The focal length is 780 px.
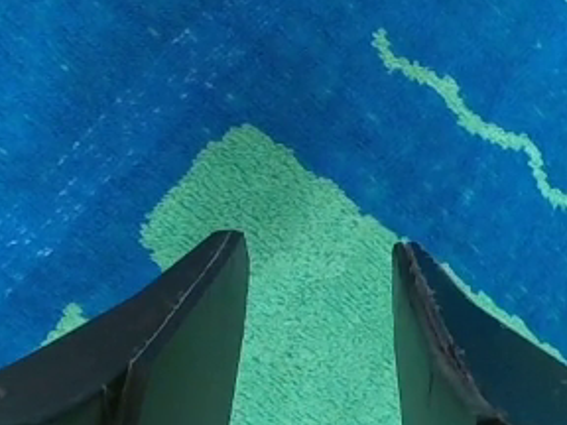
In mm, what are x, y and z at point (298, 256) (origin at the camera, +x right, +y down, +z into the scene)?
(4, 11, 205)

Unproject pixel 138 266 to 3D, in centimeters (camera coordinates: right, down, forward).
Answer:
(-3.6, 1.3, 20.0)

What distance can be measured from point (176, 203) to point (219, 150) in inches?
0.68

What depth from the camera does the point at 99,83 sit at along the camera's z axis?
0.603 ft

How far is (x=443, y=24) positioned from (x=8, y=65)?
0.10m

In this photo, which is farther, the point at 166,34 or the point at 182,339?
the point at 166,34

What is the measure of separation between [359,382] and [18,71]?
121 mm

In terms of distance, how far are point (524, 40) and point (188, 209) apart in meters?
0.10

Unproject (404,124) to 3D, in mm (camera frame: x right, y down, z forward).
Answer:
(31, -23, 196)

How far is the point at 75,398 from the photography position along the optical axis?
0.247 ft

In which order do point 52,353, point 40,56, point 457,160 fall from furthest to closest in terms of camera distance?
point 457,160 > point 40,56 > point 52,353

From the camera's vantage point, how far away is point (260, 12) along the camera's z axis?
0.598 ft

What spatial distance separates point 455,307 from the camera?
10.5 cm

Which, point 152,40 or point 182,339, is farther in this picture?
point 152,40

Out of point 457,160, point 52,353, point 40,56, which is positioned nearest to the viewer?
point 52,353

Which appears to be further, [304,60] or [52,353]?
[304,60]

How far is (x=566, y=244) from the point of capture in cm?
21.3

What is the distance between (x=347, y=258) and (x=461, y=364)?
121 mm

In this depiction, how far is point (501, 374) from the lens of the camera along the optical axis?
8.2 cm

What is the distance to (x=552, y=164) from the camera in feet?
0.67

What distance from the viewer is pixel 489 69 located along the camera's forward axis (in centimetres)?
19.4

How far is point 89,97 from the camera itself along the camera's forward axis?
0.18 metres

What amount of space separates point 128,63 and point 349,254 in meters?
0.07
